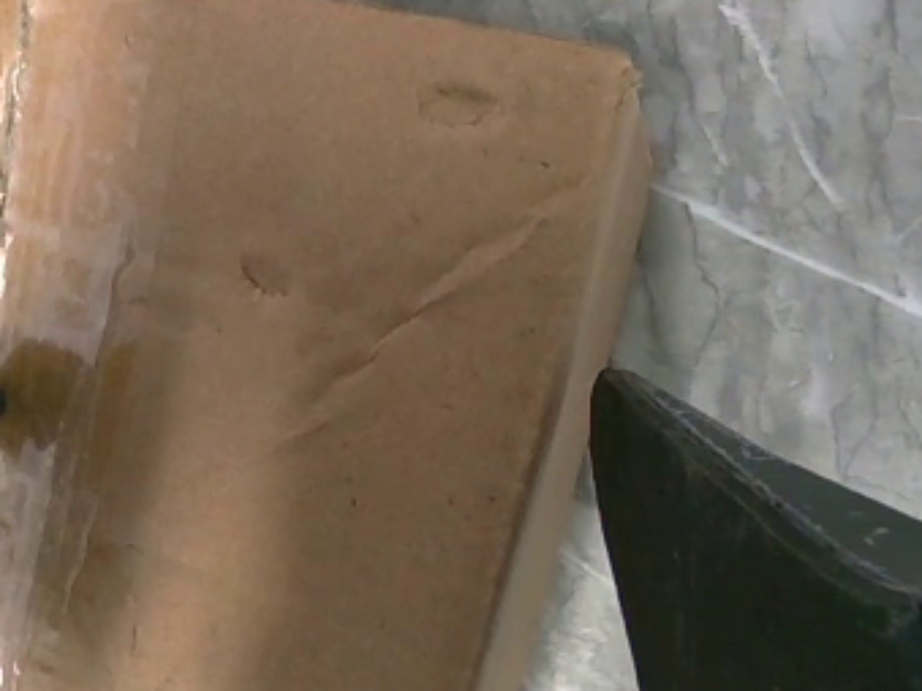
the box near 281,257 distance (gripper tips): 2.6 centimetres
